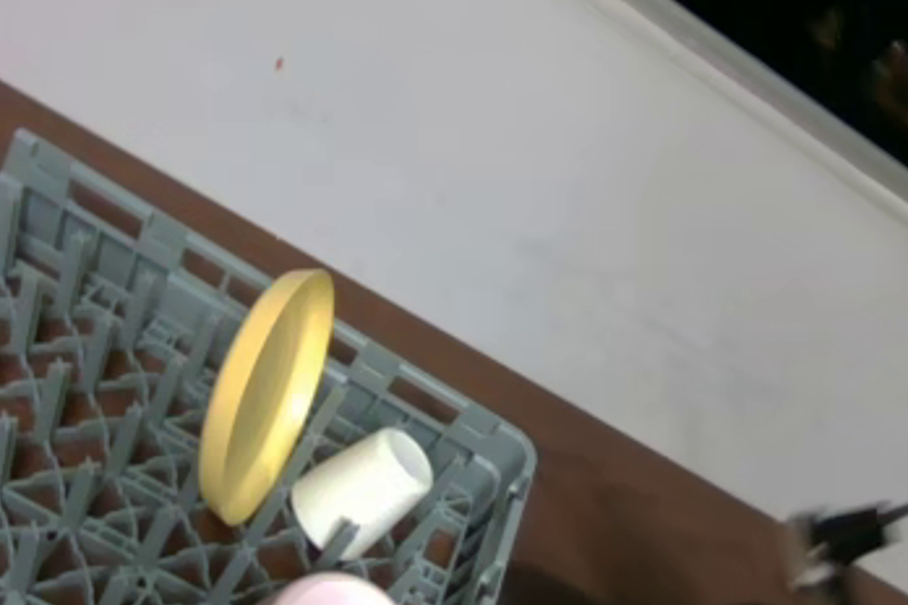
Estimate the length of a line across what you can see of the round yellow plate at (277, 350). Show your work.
True size ~ 16.9 cm
Edges: (215, 513), (313, 269)
Apparent size = sqrt((313 - 215)**2 + (513 - 269)**2) = 263 px
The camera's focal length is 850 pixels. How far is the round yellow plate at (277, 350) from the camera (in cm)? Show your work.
Depth = focal length * true size / apparent size = 850 * 16.9 / 263 = 54.6 cm
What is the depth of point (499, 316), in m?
0.866
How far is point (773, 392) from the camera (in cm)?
86.8
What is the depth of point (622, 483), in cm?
89.7
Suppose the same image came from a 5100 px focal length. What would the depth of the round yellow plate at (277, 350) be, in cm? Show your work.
Depth = focal length * true size / apparent size = 5100 * 16.9 / 263 = 327.7 cm
